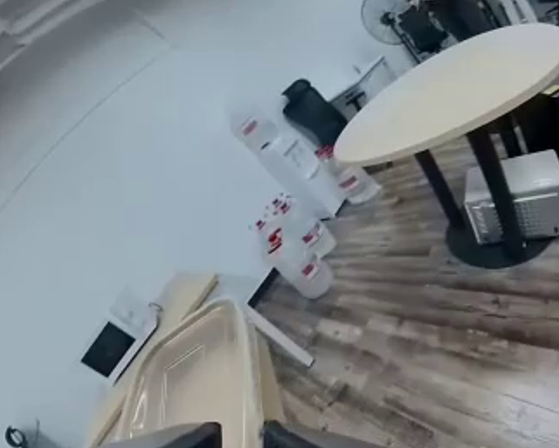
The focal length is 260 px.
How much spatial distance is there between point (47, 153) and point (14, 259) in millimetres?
955

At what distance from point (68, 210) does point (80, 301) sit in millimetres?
777

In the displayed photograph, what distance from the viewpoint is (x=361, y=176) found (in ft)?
7.817

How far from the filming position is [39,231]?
5.587ft

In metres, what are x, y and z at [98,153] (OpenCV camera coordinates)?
(-1.537, -0.695, 2.055)

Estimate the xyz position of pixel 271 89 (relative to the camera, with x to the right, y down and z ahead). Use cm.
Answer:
(-5.8, -149.5, 295.8)

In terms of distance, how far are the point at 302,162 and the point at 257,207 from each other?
60.1 cm

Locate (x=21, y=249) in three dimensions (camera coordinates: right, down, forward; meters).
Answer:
(-2.089, 0.073, 1.603)

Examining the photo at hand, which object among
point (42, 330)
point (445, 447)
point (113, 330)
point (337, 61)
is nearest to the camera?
point (445, 447)

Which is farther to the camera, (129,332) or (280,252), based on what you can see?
(280,252)

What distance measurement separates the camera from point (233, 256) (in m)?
2.440

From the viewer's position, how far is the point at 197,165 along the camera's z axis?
2.443 meters

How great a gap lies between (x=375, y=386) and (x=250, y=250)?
172.1 centimetres

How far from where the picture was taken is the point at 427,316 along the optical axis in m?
1.145

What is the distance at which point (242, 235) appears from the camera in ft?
8.249

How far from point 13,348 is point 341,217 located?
10.424 ft

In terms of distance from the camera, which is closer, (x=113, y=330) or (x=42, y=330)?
(x=113, y=330)

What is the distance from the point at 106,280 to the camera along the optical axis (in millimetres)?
1899

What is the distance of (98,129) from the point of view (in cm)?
209.1

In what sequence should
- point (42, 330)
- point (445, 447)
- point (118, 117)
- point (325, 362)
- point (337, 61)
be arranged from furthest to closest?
point (337, 61), point (118, 117), point (42, 330), point (325, 362), point (445, 447)

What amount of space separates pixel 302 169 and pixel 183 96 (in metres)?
1.358

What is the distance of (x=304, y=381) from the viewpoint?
1328 millimetres

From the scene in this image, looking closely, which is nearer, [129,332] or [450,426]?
[450,426]
